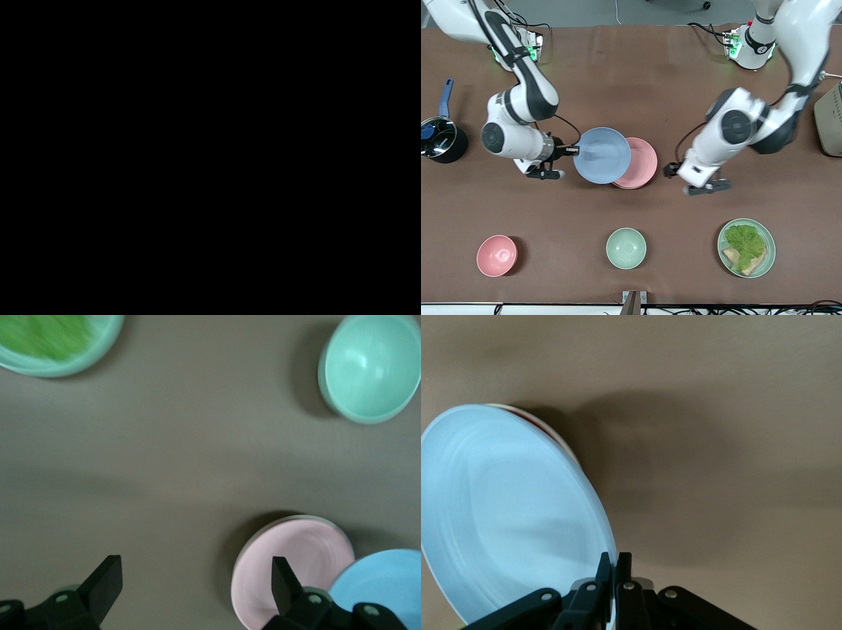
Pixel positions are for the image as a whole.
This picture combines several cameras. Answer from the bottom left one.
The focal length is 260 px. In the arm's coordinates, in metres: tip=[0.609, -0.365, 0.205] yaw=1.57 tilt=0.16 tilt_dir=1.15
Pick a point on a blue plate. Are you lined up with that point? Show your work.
Blue plate: pixel (388, 584)
Going straight down, the gripper lands at: (185, 497)
Error right in the picture ≈ 0.273 m
Error up in the picture ≈ -0.120 m
Picture right, in the arm's axes = (cos(yaw), sin(yaw)) = (cos(1.57), sin(1.57)) = (0.001, 1.000)
Picture up, in the arm's axes = (-sin(yaw), cos(yaw)) = (-1.000, 0.001)
Move = error right · picture right + error up · picture up = 0.273 · (0.001, 1.000) + (-0.120) · (-1.000, 0.001) = (0.120, 0.273) m
New position = tip + move = (0.609, -0.365) + (0.120, 0.273) = (0.729, -0.092) m
Length of the move = √(0.120² + 0.273²) = 0.298 m
Lined up (within 0.02 m)? 0.298 ≥ 0.02, so no
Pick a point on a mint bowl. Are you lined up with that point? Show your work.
Mint bowl: pixel (371, 367)
Going straight down, the gripper lands at: (185, 497)
Error right in the picture ≈ 0.265 m
Error up in the picture ≈ 0.178 m
Picture right, in the arm's axes = (cos(yaw), sin(yaw)) = (cos(1.57), sin(1.57)) = (0.001, 1.000)
Picture up, in the arm's axes = (-sin(yaw), cos(yaw)) = (-1.000, 0.001)
Move = error right · picture right + error up · picture up = 0.265 · (0.001, 1.000) + 0.178 · (-1.000, 0.001) = (-0.178, 0.265) m
New position = tip + move = (0.609, -0.365) + (-0.178, 0.265) = (0.431, -0.100) m
Length of the move = √((-0.178)² + 0.265²) = 0.319 m
Lined up (within 0.02 m)? 0.319 ≥ 0.02, so no
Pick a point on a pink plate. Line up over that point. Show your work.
Pink plate: pixel (299, 568)
Going straight down, the gripper lands at: (185, 497)
Error right in the picture ≈ 0.168 m
Error up in the picture ≈ -0.113 m
Picture right, in the arm's axes = (cos(yaw), sin(yaw)) = (cos(1.57), sin(1.57)) = (0.001, 1.000)
Picture up, in the arm's axes = (-sin(yaw), cos(yaw)) = (-1.000, 0.001)
Move = error right · picture right + error up · picture up = 0.168 · (0.001, 1.000) + (-0.113) · (-1.000, 0.001) = (0.113, 0.168) m
New position = tip + move = (0.609, -0.365) + (0.113, 0.168) = (0.722, -0.197) m
Length of the move = √(0.113² + 0.168²) = 0.202 m
Already lined up (within 0.02 m)? 0.202 ≥ 0.02, so no
